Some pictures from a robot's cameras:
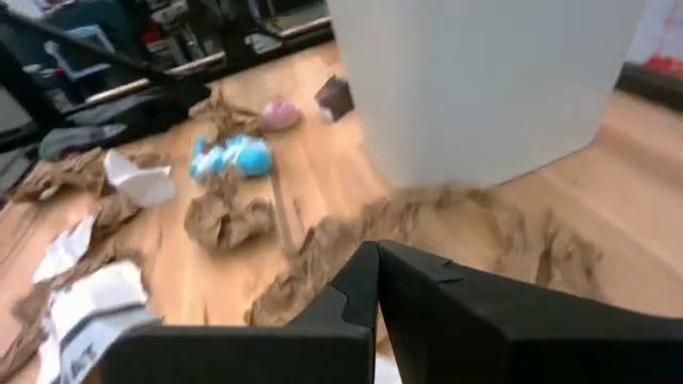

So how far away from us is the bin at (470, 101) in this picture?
0.224 m
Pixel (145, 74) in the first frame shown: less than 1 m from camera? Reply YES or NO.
YES
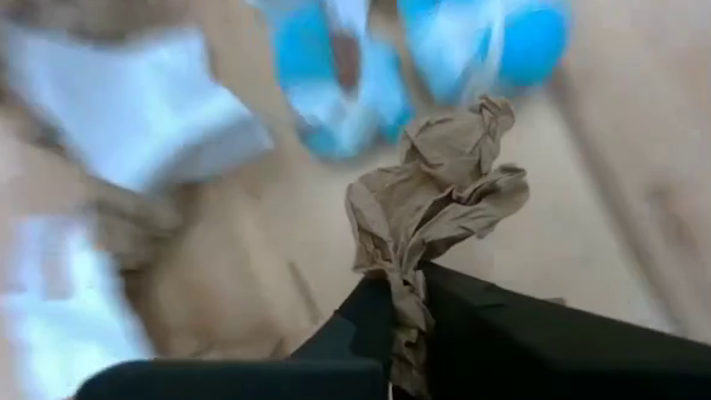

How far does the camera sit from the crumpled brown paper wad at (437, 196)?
0.103 m
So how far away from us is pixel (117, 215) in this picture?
0.161 m
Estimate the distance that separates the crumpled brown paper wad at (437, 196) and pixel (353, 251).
0.065 m
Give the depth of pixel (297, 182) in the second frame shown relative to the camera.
0.167 m
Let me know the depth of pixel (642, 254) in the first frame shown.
0.213 m
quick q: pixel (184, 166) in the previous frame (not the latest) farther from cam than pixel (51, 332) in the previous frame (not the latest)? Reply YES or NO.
YES
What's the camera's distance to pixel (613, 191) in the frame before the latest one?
0.252 m
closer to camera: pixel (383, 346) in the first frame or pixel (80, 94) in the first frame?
pixel (383, 346) in the first frame
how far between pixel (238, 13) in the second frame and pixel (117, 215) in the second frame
0.103 m
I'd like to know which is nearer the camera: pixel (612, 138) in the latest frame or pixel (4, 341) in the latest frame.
pixel (612, 138) in the latest frame
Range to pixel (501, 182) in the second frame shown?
0.103 m
